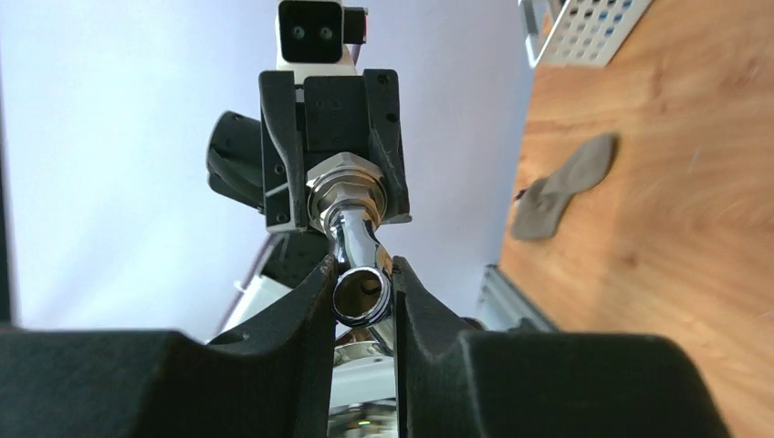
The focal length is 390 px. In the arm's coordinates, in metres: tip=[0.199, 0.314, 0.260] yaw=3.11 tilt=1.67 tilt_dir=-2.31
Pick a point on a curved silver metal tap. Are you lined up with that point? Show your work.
Curved silver metal tap: pixel (359, 266)
Where the gripper would land if lowered straight down: right of the image
Error right in the image ≈ 0.004 m
Error up in the image ≈ -0.014 m
Image right, in the arm's axes = (cos(yaw), sin(yaw)) = (cos(3.11), sin(3.11)) = (-1.000, 0.032)
Image up, in the arm's axes = (-sin(yaw), cos(yaw)) = (-0.032, -1.000)
Move = error right * image right + error up * image up = 0.004 * (-1.000, 0.032) + (-0.014) * (-0.032, -1.000) = (-0.004, 0.014) m
New position = tip + move = (0.199, 0.314) + (-0.004, 0.014) = (0.195, 0.328) m
Distance to move = sqrt((-0.004)^2 + 0.014^2) = 0.015 m
Lined up (within 0.02 m)? 0.015 < 0.02, so yes
